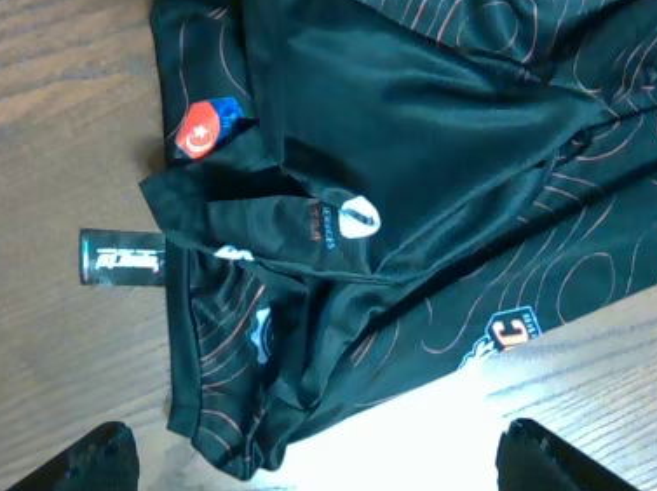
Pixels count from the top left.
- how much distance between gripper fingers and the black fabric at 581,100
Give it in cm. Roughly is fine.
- Looks like 27 cm.
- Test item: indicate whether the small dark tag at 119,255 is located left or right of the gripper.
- Left, that's it.
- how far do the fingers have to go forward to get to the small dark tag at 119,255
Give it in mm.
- About 209 mm, forward only.
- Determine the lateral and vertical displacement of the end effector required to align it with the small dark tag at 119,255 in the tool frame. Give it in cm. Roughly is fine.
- The gripper should go 11 cm left and 7 cm down.
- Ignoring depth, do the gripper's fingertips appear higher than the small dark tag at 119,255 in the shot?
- No.
